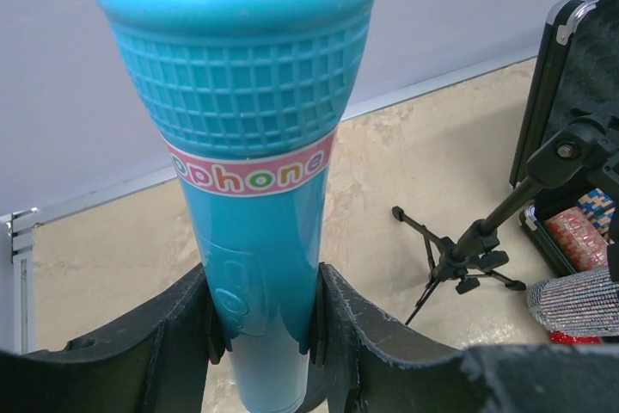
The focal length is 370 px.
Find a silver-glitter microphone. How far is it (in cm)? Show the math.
Pixel: (573, 301)
Opposite edges: (571, 275), (586, 336)
Size in pixels = √((586 - 571)² + (336 - 275)²) = 63 px
Real size ≈ 3.6 cm
Depth = focal length × real size / size in pixels = 370 × 3.6 / 63 = 21.1 cm
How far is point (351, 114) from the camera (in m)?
0.538
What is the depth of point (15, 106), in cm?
39.8
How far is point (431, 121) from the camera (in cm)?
51.8
